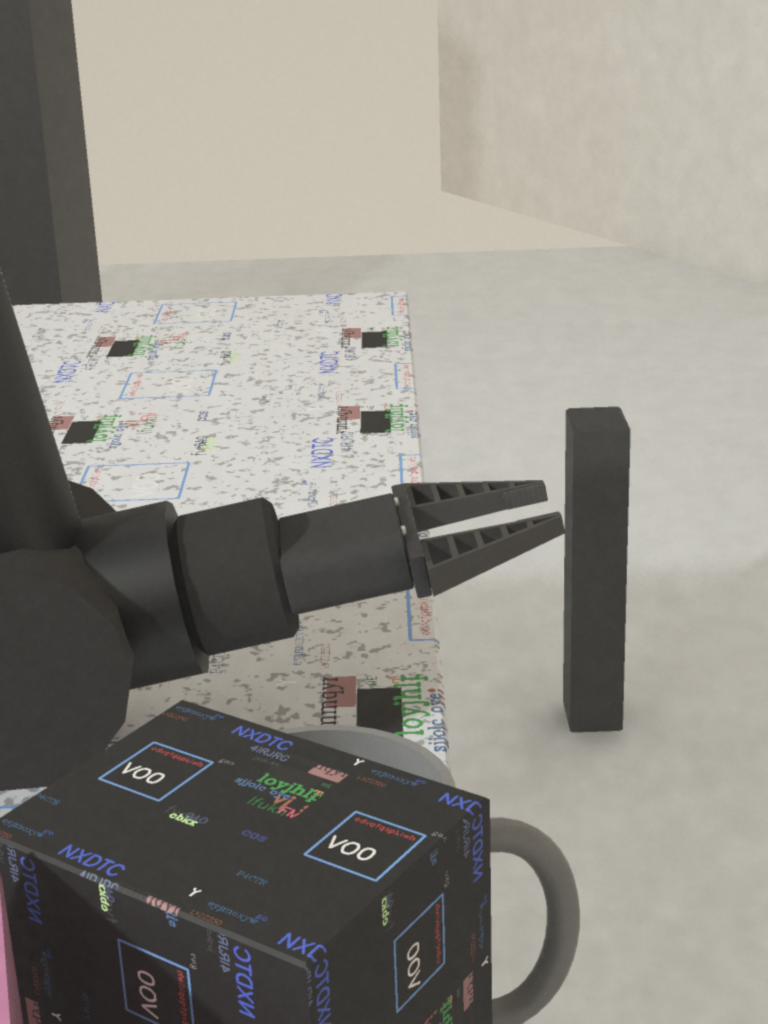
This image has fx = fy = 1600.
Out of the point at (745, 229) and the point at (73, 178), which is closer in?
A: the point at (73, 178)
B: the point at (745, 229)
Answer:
A
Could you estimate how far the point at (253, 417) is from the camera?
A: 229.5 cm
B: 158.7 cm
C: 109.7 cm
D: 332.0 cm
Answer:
C
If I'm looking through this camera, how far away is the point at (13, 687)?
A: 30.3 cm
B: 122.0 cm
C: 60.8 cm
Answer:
C
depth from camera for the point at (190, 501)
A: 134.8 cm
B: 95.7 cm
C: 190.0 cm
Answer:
B
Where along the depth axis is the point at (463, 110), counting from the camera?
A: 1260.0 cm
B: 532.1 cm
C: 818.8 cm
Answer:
B
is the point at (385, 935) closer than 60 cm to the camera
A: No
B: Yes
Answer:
B
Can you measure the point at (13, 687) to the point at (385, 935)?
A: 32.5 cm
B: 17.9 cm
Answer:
A
